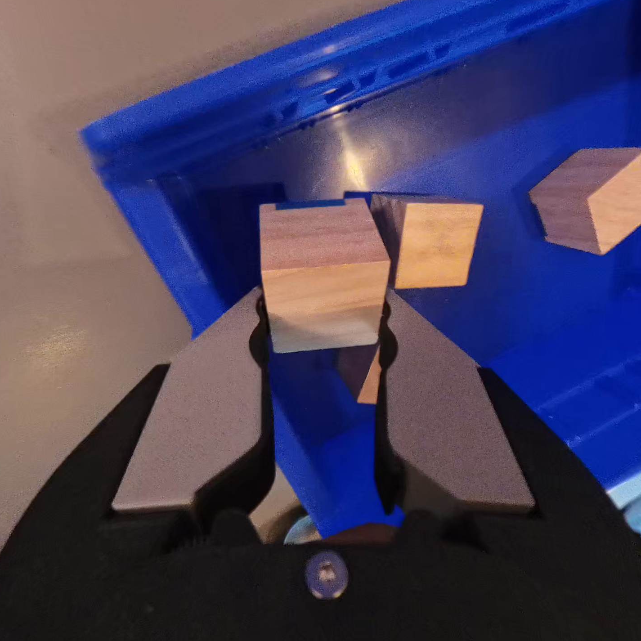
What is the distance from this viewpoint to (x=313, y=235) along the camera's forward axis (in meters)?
0.117

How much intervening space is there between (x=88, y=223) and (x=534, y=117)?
23.0cm

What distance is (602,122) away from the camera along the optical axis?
20.9 cm

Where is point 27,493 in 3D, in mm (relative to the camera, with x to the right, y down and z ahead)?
(-162, 96, 201)

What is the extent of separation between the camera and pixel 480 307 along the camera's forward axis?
0.781 ft

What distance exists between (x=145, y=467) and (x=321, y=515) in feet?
0.531

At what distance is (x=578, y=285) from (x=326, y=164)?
0.668 feet

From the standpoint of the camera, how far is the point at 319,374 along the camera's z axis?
8.85 inches

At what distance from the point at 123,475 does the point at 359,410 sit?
193mm

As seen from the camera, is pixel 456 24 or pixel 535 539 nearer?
pixel 535 539

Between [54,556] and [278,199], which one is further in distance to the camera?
[278,199]

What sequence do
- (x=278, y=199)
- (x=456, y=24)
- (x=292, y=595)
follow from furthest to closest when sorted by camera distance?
(x=278, y=199) → (x=456, y=24) → (x=292, y=595)

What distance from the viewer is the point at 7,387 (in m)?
0.177

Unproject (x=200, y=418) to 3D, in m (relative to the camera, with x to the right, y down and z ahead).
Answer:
(-0.026, 0.021, 0.078)

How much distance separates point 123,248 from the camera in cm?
16.8

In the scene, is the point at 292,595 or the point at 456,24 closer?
the point at 292,595

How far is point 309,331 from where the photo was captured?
0.405ft

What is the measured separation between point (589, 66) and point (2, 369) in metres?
0.335

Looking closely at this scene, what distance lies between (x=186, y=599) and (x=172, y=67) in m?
0.175

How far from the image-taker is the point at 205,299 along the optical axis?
0.445 ft

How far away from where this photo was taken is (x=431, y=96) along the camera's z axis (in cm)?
17.7

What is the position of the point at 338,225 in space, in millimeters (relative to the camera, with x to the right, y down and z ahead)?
(6, -32, 121)

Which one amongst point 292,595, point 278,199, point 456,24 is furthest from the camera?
point 278,199
